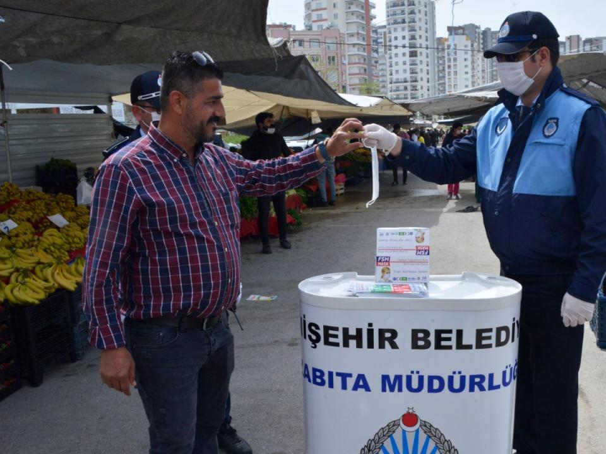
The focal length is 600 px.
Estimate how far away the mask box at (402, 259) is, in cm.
232.6
